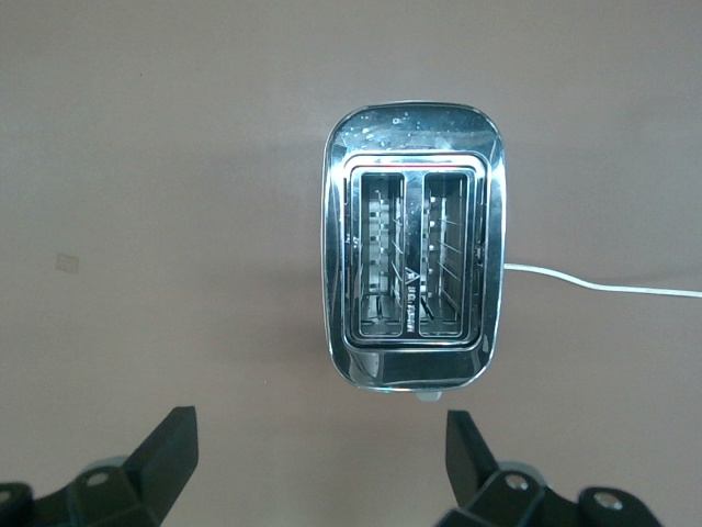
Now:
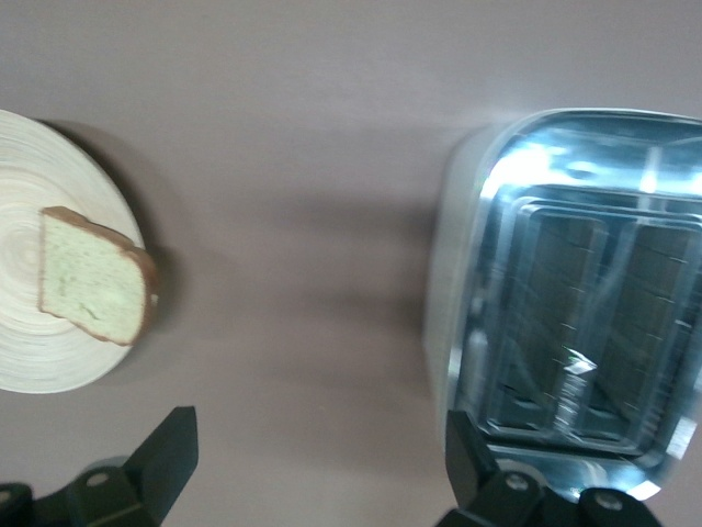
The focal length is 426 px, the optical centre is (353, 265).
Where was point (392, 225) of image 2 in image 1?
[301, 218]
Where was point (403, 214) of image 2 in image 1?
[308, 209]
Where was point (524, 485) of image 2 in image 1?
on the gripper
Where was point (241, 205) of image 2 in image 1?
[181, 216]
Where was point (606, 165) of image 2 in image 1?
[399, 136]
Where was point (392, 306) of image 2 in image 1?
[310, 285]
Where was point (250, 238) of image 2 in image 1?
[190, 242]
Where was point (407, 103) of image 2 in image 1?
[300, 124]
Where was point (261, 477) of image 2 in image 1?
[220, 453]
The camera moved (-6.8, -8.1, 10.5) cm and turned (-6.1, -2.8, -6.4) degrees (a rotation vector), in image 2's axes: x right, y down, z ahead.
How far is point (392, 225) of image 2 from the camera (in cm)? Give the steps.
In image 1: (301, 218)
Lens distortion: small
Corrected for the turn = (301, 218) rotated by (6.1, 2.8, 6.4) degrees = (329, 167)
Parallax in x = 329 − 392 = -63 px
Pixels from centre = 329 − 353 = -24 px
Depth = (focal length × move right − pixels from centre × move ahead) ÷ parallax = (426 × (-6.8) − (-24) × 10.5) ÷ (-63) = (-2896.8 − (-252)) ÷ (-63) = -2644.8 ÷ (-63) = 42.0 cm
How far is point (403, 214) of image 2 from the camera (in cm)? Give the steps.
In image 1: (308, 209)
Lens distortion: small
Corrected for the turn = (308, 209) rotated by (6.1, 2.8, 6.4) degrees = (337, 159)
Parallax in x = 337 − 403 = -66 px
Pixels from centre = 337 − 353 = -16 px
Depth = (focal length × move right − pixels from centre × move ahead) ÷ parallax = (426 × (-6.8) − (-16) × 10.5) ÷ (-66) = (-2896.8 − (-168)) ÷ (-66) = -2728.8 ÷ (-66) = 41.3 cm
